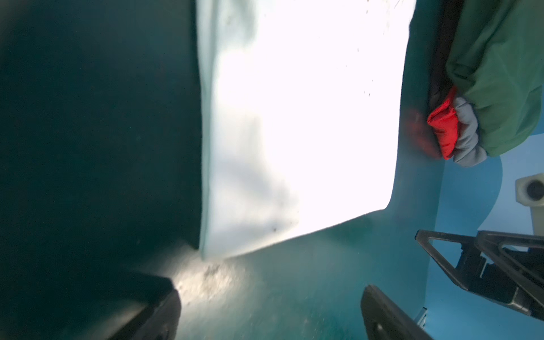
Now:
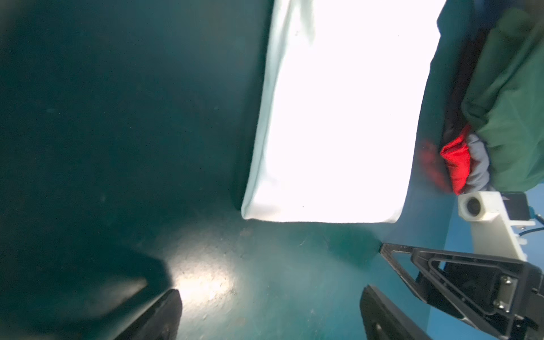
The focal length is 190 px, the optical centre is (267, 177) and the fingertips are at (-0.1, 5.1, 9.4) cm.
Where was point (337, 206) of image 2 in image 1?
[319, 211]
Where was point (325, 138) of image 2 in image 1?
[293, 141]
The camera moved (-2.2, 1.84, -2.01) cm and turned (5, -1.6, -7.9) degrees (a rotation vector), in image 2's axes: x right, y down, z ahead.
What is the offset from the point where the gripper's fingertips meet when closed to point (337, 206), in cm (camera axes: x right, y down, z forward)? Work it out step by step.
Same point in image 1: (319, 211)
Lens distortion: small
Without the rotation = (319, 211) rotated by (-5, 1.6, 7.9) degrees = (319, 236)
Parallax in y = 236 − 206 = 30 px
Pixels from centre = 236 − 177 = 59 px
Depth = (focal length × move down − pixels from centre × move ahead) / parallax = (190 × 1.84 − 59 × (-2.01)) / 30 = (349.6 − (-118.59)) / 30 = 468.19 / 30 = 15.6 cm
Right of the camera ≈ 5.8 cm
Down from the camera ≈ 2.2 cm
From the fingertips = (right, down, depth) − fingertips = (5.8, 2.2, 15.6) − (-0.1, 5.1, 9.4) = (5.9, -2.9, 6.2) cm
Would the fingertips close on that exact spot? no
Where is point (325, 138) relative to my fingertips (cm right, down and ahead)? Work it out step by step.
Same point in image 1: (293, 141)
Lens distortion: small
Without the rotation = (293, 141) rotated by (-5, 1.6, 7.9) degrees = (302, 162)
Parallax in y = 162 − 138 = 24 px
Pixels from centre = 162 − 177 = -15 px
Depth = (focal length × move down − pixels from centre × move ahead) / parallax = (190 × 1.84 − (-15) × (-2.01)) / 24 = (349.6 − 30.15) / 24 = 319.45 / 24 = 13.3 cm
Right of the camera = (x − centre x) × depth / focal length = (325 − 267) × 13.3 / 190 = 4.1 cm
Down from the camera = (y − centre y) × depth / focal length = (138 − 177) × 13.3 / 190 = -2.7 cm
From the fingertips = (right, down, depth) − fingertips = (4.1, -2.7, 13.3) − (-0.1, 5.1, 9.4) = (4.2, -7.8, 3.9) cm
Would the fingertips close on that exact spot? no
